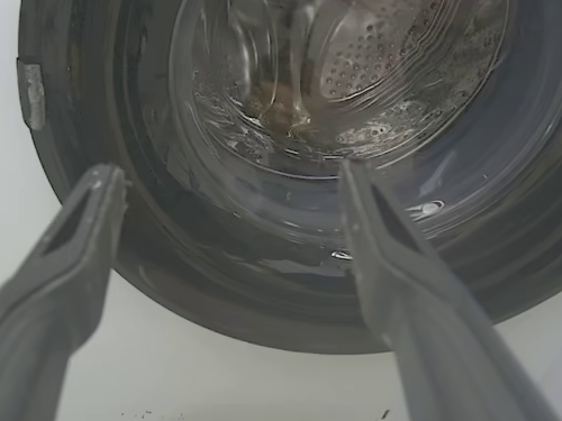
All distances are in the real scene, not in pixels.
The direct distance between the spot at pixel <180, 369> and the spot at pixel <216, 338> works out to 2 in.
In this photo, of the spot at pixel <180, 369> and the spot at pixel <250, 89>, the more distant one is the spot at pixel <180, 369>.
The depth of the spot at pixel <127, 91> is 15 in.
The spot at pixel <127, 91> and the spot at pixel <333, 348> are 12 in apart.
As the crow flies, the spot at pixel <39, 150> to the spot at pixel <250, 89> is 7 in.
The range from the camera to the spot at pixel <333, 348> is 21 in.
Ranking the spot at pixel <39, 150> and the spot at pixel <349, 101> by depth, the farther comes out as the spot at pixel <349, 101>.
